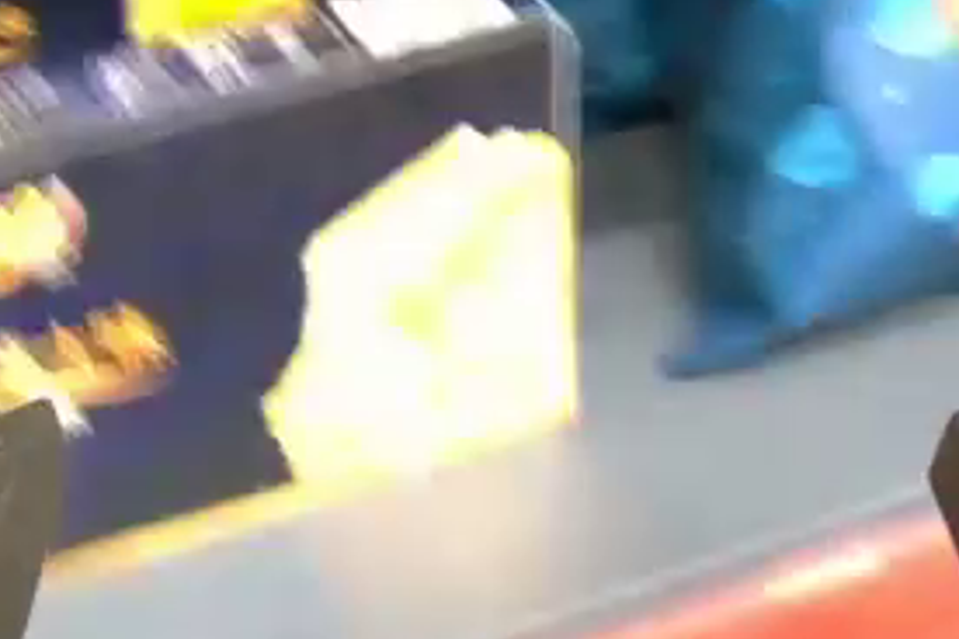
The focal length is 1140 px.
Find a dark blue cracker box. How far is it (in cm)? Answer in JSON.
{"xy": [217, 241], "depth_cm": 23.1}
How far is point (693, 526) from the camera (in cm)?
26.4
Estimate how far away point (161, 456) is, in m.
0.263
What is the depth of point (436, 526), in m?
0.275
